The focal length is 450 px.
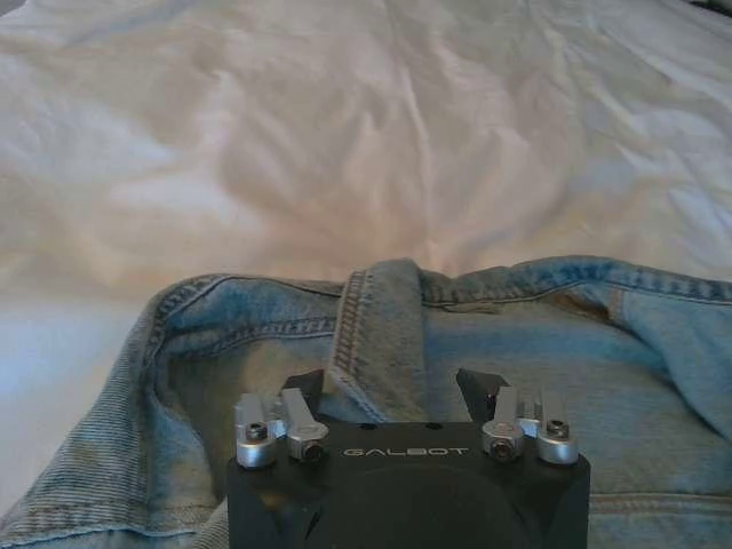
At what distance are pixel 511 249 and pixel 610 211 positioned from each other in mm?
164

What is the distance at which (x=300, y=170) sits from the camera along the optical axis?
0.403m

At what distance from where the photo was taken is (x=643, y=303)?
32.8 cm

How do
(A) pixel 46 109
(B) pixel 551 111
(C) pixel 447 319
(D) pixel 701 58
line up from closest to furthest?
(C) pixel 447 319 → (A) pixel 46 109 → (B) pixel 551 111 → (D) pixel 701 58

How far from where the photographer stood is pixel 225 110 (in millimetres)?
426

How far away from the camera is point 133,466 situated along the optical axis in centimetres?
17.1

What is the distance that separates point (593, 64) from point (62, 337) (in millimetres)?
954

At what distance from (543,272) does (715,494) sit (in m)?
0.184

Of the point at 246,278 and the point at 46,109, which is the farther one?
the point at 46,109

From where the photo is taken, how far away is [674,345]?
32.1cm

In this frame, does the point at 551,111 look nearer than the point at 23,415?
No

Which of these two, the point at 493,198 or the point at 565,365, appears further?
the point at 493,198

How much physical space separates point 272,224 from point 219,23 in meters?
0.389

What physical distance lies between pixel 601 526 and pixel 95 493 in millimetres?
260

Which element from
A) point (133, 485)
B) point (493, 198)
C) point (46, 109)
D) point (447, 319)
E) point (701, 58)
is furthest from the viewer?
point (701, 58)

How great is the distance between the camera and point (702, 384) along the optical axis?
315 millimetres

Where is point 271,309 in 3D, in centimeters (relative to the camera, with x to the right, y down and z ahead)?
(-5.3, 1.6, 25.0)

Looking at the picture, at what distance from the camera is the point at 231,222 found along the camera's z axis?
341mm

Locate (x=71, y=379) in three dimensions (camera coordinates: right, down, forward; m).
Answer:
(-0.156, 0.053, 0.237)

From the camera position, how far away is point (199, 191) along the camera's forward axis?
351mm

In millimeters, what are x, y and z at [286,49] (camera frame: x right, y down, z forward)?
(-101, -289, 565)

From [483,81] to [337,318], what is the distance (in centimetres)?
51.4

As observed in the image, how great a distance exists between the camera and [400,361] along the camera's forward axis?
0.781 feet
